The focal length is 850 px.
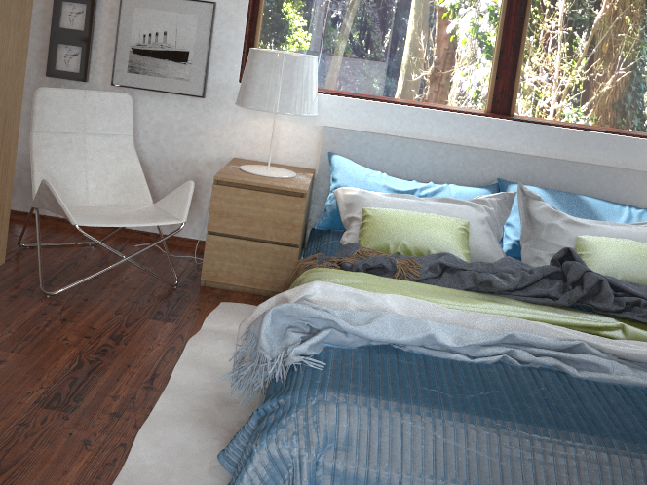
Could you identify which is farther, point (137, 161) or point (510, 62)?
point (510, 62)

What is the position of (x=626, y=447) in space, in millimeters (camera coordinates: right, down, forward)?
(746, 494, 2290)

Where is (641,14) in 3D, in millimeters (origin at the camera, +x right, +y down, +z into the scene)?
(1621, -1160, 4307)

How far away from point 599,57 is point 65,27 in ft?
9.12

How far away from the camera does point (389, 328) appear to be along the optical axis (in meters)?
2.63

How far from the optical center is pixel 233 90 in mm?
4354

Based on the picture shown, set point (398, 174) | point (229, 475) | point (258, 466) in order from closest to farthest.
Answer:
point (258, 466) → point (229, 475) → point (398, 174)

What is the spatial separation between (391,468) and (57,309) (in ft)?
5.75

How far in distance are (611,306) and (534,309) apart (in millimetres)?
265

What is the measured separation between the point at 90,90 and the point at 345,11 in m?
1.39

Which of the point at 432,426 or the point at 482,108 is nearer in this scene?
the point at 432,426

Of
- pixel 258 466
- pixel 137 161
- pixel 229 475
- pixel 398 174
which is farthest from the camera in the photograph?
pixel 398 174

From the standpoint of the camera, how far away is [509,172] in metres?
4.35

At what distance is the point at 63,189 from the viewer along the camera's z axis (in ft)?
12.6

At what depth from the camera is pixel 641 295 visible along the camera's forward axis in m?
3.13

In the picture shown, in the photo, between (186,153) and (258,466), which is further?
(186,153)

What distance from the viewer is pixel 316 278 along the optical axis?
9.86 feet

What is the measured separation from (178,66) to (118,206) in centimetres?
84

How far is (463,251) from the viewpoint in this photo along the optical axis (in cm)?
363

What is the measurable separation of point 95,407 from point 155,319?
806mm

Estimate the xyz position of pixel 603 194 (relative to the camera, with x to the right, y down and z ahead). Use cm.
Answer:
(139, -25, 435)

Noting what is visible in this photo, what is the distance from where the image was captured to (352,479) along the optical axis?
7.10 ft

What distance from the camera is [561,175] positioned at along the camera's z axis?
14.3 ft
